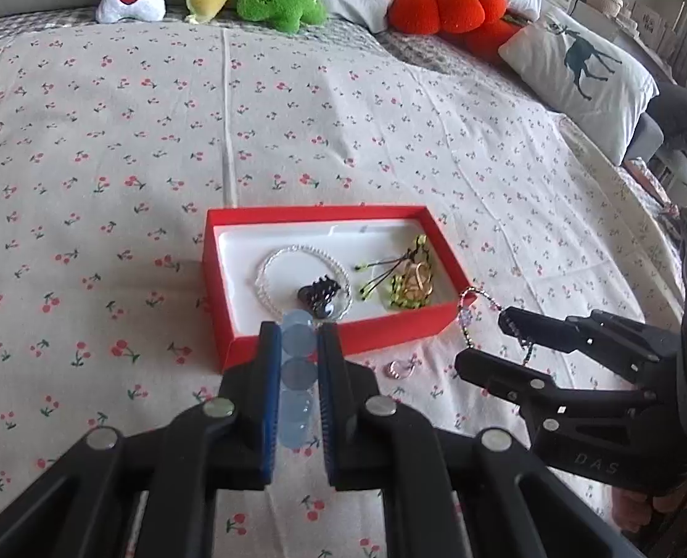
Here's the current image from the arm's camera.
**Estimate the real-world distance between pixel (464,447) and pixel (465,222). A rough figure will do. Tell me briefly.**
Straight-line distance, pixel (464,447) to pixel (465,222): 35 cm.

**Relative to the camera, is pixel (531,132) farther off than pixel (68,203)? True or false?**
true

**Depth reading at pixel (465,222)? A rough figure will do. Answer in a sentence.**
Pixel (465,222) is at a depth of 39 cm.

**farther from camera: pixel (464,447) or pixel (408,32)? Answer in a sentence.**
Comparing pixel (464,447) with pixel (408,32), the object at greater depth is pixel (408,32).

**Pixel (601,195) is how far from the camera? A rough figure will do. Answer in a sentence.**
Seen from the camera, pixel (601,195) lies at a depth of 54 cm.

